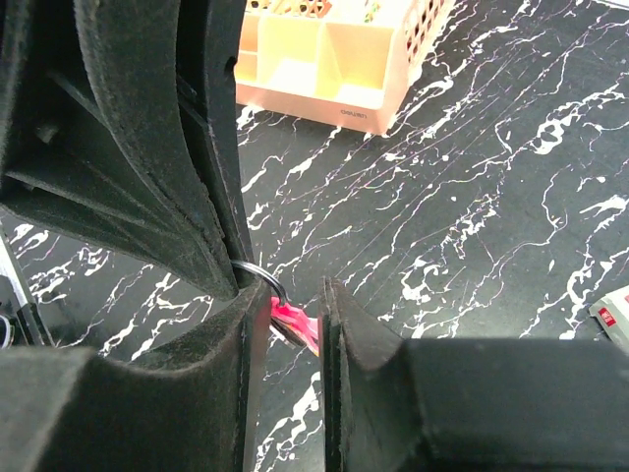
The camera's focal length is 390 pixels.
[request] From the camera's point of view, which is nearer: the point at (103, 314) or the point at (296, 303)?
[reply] The point at (296, 303)
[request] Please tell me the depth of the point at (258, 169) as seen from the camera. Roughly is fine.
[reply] 46 centimetres
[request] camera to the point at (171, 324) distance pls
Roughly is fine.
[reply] 40 centimetres
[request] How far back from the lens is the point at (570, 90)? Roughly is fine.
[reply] 39 centimetres
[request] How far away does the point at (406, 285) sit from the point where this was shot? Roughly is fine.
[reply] 35 centimetres
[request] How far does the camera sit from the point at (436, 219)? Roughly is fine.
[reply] 37 centimetres
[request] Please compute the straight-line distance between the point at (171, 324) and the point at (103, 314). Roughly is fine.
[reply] 9 centimetres
